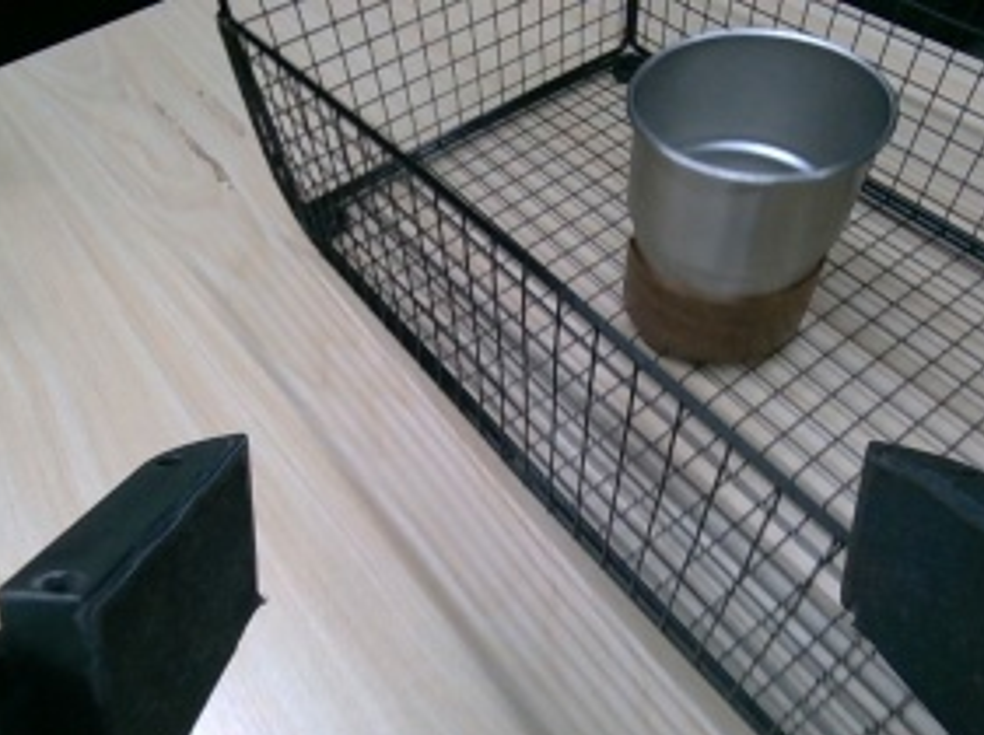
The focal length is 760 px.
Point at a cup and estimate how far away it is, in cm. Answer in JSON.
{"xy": [761, 110], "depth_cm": 26.8}
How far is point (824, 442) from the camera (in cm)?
26.1
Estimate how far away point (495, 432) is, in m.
0.273
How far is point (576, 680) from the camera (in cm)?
22.6
